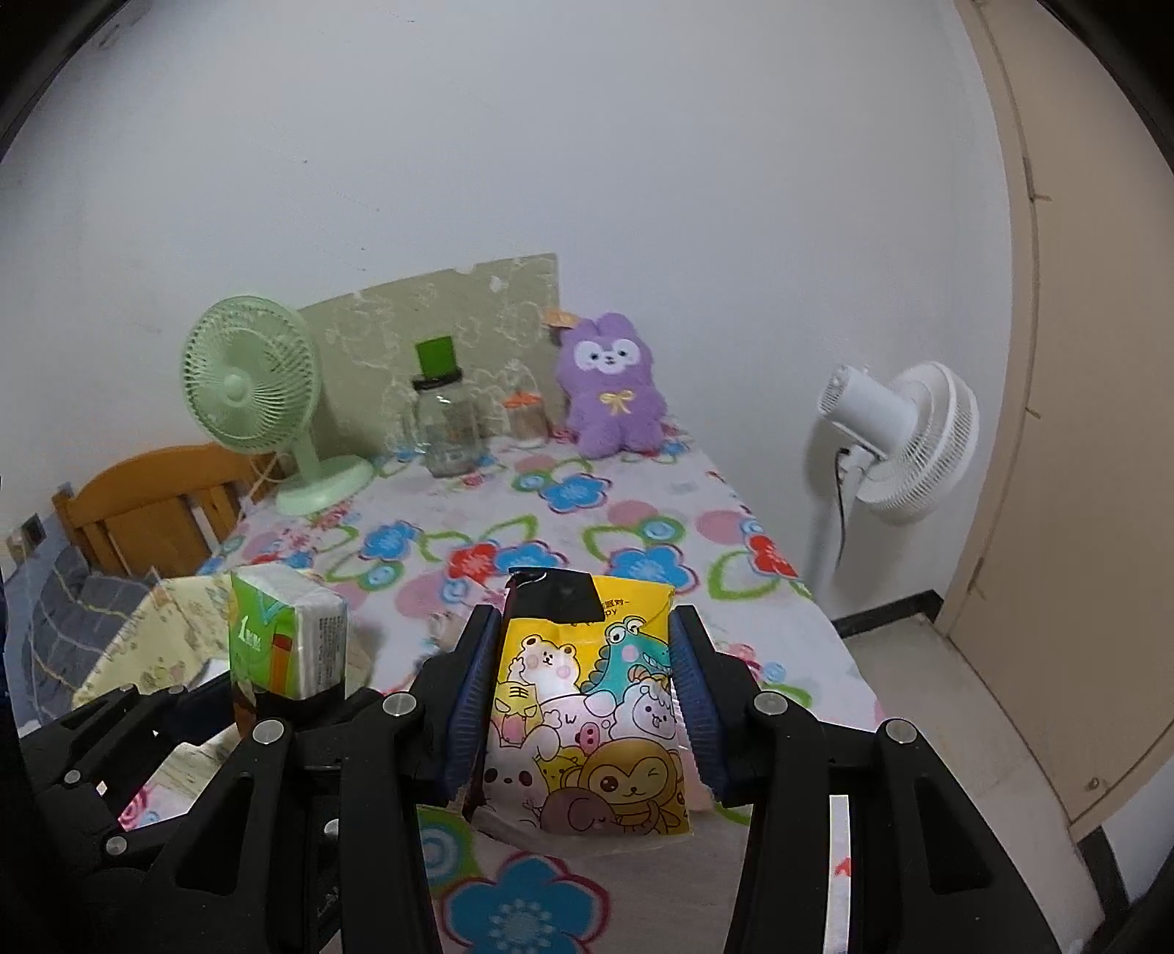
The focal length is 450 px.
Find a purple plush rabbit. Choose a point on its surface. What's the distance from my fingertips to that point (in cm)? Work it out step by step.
Where the fingertips would meet: pixel (586, 627), depth ≈ 12.9 cm
Purple plush rabbit: pixel (605, 362), depth ≈ 60.2 cm
Ahead = object depth - fingertip depth = 60.2 - 12.9 = 47.3 cm
Right of the fingertips ≈ 3.0 cm
Down from the fingertips ≈ -23.0 cm
Total distance = √(ahead² + right² + down²) = √(47.3² + 3.0² + (-23.0)²) = 52.7 cm
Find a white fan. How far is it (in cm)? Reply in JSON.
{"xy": [915, 425], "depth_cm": 56.5}
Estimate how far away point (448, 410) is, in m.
0.575
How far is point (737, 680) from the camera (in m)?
0.084
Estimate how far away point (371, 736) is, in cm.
6.5
